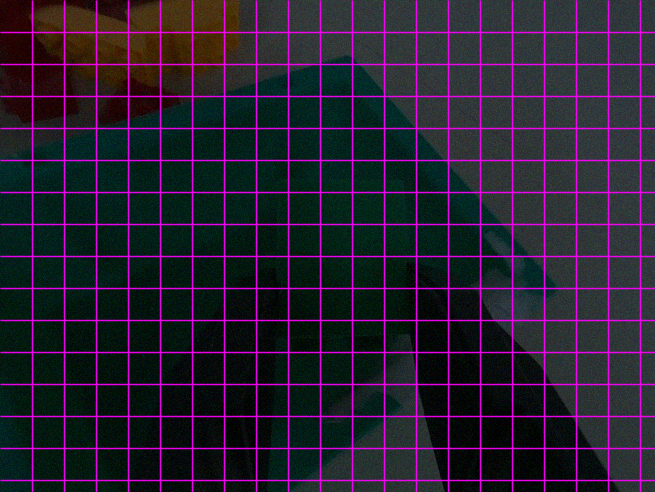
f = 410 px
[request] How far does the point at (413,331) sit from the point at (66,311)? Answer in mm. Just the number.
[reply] 148
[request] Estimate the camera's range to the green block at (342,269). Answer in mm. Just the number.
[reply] 94
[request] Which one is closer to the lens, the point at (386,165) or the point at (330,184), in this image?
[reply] point at (330,184)
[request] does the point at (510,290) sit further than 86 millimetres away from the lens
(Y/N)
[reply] Y
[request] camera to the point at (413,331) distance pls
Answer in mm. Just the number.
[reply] 91
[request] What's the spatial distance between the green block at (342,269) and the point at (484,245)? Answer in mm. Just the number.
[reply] 66
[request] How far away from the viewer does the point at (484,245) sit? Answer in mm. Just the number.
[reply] 136
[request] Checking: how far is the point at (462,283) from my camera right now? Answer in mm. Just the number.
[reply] 80
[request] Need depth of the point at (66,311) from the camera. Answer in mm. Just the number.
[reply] 167
